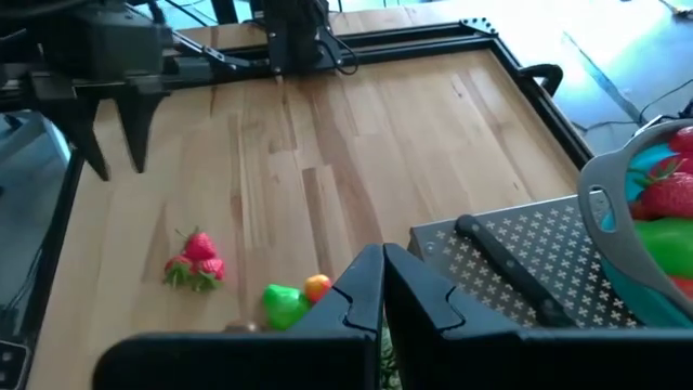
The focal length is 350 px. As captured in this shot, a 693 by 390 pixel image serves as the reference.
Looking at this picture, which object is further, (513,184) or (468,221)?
(513,184)

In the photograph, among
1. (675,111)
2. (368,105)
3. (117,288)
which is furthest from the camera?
(675,111)

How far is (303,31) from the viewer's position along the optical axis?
601mm

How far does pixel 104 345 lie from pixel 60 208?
21.6 centimetres

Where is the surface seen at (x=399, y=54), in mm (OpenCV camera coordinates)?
(85, -264, 658)

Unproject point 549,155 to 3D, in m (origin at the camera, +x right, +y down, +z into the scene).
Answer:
(0.302, -0.061, 0.538)

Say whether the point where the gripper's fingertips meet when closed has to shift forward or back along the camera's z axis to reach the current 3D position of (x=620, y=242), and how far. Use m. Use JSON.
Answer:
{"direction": "forward", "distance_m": 0.107}

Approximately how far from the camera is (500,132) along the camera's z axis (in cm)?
56.3

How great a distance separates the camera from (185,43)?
0.546 m

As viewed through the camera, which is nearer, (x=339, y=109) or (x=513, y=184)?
(x=513, y=184)

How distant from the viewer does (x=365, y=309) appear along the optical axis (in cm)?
6.5

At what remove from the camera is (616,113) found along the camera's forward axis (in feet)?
6.048

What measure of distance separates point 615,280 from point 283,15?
0.584m

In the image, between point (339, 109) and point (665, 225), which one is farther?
point (339, 109)

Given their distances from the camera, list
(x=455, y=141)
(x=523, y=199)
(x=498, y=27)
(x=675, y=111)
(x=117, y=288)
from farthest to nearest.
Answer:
(x=675, y=111)
(x=498, y=27)
(x=455, y=141)
(x=523, y=199)
(x=117, y=288)

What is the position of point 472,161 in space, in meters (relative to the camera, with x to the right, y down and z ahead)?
(0.180, -0.049, 0.529)

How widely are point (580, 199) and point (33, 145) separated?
2.138 m

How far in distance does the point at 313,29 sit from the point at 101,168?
0.434 m

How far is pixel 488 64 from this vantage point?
2.171 ft

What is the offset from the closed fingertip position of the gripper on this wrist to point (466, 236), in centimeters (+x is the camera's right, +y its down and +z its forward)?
(8.7, 1.8, 19.4)

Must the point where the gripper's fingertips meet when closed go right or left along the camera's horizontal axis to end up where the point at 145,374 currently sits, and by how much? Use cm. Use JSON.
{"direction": "left", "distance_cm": 3.1}

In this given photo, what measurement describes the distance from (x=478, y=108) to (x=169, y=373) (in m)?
0.627

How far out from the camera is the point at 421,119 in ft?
1.894

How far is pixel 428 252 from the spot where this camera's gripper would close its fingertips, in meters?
0.199

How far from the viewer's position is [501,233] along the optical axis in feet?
1.017

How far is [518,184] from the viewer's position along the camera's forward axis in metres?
0.507

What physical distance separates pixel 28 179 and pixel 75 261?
1.513 m
